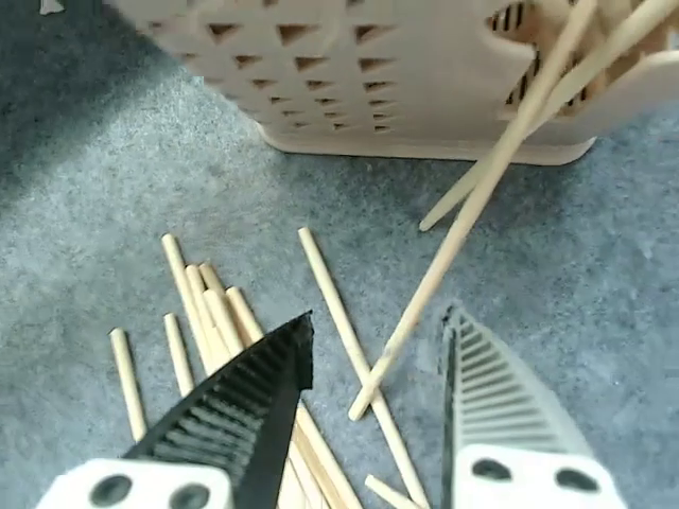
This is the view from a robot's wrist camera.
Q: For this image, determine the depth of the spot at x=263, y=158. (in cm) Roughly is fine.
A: 21 centimeters
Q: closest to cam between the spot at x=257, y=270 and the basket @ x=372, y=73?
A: the basket @ x=372, y=73
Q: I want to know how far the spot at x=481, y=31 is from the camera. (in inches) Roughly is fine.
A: 4 inches
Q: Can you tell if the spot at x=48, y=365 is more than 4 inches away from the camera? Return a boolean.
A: true
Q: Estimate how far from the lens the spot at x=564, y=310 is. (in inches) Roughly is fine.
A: 8 inches
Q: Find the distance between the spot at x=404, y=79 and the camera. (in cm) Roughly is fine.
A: 12 centimeters
